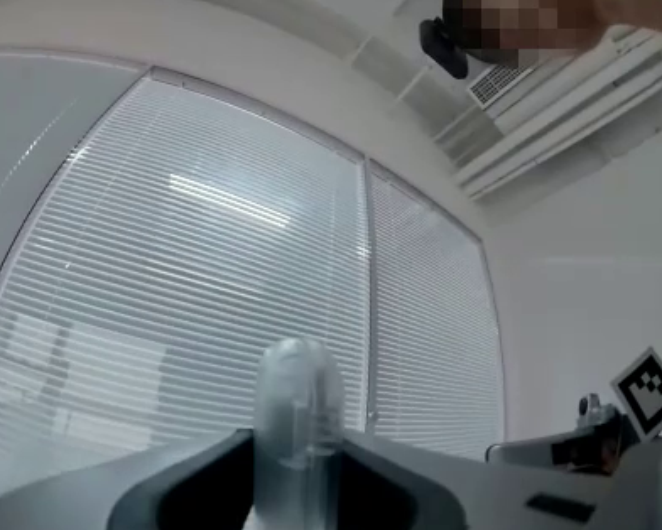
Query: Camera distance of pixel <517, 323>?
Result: 1.419 m.
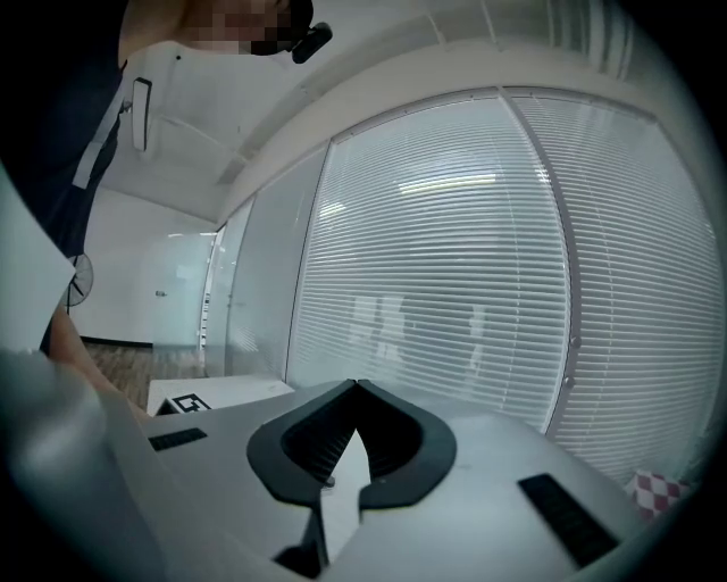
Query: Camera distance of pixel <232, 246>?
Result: 1.452 m.
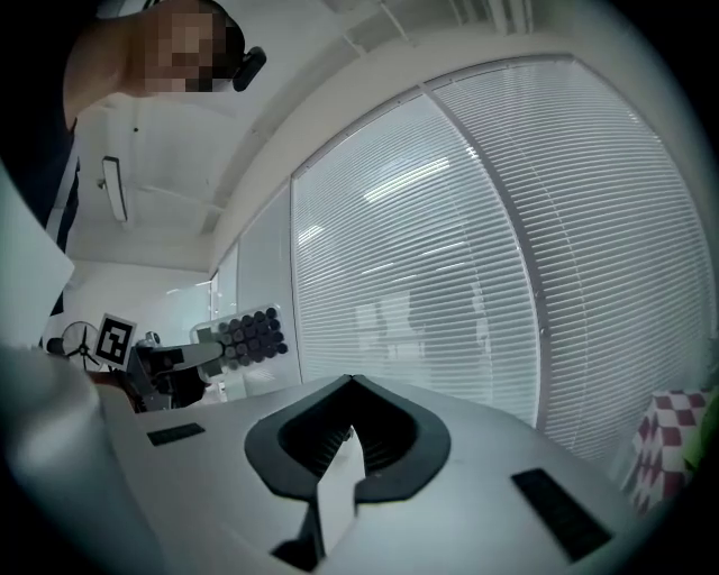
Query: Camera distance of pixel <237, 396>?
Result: 1.425 m.
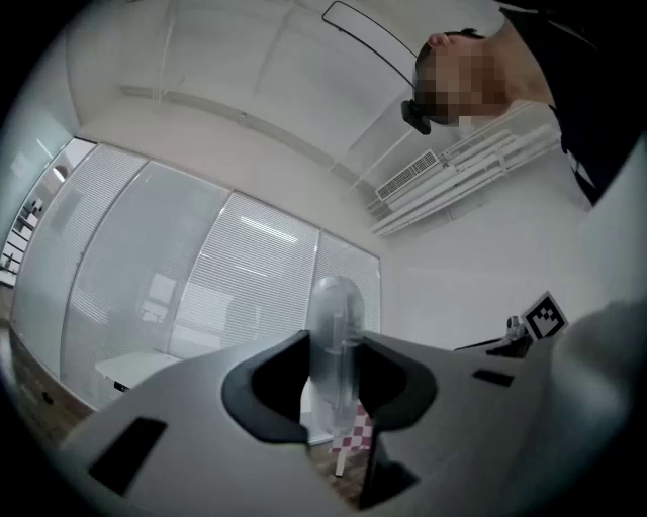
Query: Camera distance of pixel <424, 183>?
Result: 1.394 m.
